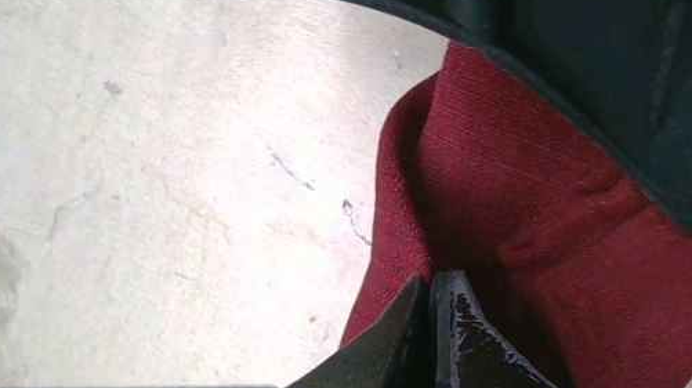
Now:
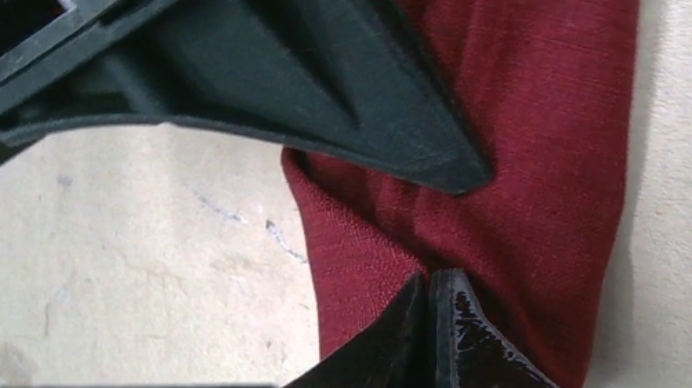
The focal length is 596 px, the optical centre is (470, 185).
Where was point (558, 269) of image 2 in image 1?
[653, 341]
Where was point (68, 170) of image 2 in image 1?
[120, 78]
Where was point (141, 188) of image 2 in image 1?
[205, 123]
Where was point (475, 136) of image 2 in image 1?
moved
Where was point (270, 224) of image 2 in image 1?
[347, 204]
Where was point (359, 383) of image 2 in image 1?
on the gripper
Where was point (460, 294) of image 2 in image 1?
on the gripper
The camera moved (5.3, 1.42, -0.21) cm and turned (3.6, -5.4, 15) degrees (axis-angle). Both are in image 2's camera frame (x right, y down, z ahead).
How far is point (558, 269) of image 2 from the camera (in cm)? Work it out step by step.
In image 1: (653, 341)
Lens distortion: small
Without the rotation = (653, 341) rotated by (-3.6, 5.4, -15) degrees = (761, 324)
Shift in x = 761 - 558 = 203 px
Pixels from centre = 761 - 470 = 291 px
Depth = (focal length * move right - pixels from centre * move ahead) / shift = (596 * 5.3 - 291 * (-0.21)) / 203 = (3158.8 - (-61.11)) / 203 = 3219.91 / 203 = 15.9 cm
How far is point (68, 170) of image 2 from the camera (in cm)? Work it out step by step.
In image 1: (120, 78)
Lens distortion: small
Without the rotation = (120, 78) rotated by (-3.6, 5.4, -15) degrees = (183, 202)
Shift in x = 183 - 68 = 115 px
Pixels from centre = 183 - 470 = -287 px
Depth = (focal length * move right - pixels from centre * move ahead) / shift = (596 * 5.3 - (-287) * (-0.21)) / 115 = (3158.8 - 60.27) / 115 = 3098.53 / 115 = 26.9 cm
